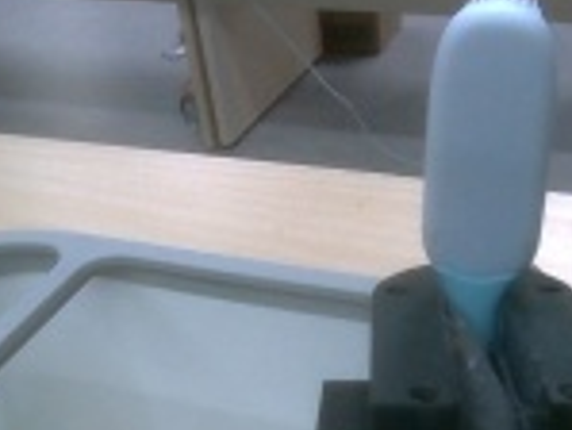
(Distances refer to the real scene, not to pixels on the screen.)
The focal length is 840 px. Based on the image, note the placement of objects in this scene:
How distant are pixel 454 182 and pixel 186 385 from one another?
0.12m

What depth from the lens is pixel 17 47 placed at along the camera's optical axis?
8.169 ft

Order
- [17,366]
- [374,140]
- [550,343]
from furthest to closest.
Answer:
[374,140], [17,366], [550,343]

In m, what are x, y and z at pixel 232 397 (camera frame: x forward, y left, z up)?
(0.202, 0.012, -0.044)

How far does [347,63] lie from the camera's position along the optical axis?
212.6cm

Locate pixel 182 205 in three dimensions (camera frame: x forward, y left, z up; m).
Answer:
(0.427, 0.050, 0.004)

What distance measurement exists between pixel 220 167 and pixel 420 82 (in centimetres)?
159.3

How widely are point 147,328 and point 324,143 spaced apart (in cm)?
159.4

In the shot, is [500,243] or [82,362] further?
[82,362]

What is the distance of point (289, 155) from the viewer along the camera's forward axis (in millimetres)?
1756

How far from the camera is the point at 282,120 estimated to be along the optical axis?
1897mm

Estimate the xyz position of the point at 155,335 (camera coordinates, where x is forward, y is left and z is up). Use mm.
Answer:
(199, 30, -29)

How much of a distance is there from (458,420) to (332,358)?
4.13 inches

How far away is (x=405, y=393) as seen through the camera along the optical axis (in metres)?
0.08

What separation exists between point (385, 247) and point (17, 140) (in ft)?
0.81

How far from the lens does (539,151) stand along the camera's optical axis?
3.72 inches

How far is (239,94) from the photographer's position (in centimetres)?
182.7

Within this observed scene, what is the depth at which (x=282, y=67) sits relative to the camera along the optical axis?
6.355 ft

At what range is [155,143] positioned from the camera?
1879 millimetres

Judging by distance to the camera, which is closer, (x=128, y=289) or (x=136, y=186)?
(x=128, y=289)

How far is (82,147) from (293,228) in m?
0.16

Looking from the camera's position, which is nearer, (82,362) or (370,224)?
(82,362)

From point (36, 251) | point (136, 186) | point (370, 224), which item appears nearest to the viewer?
point (36, 251)
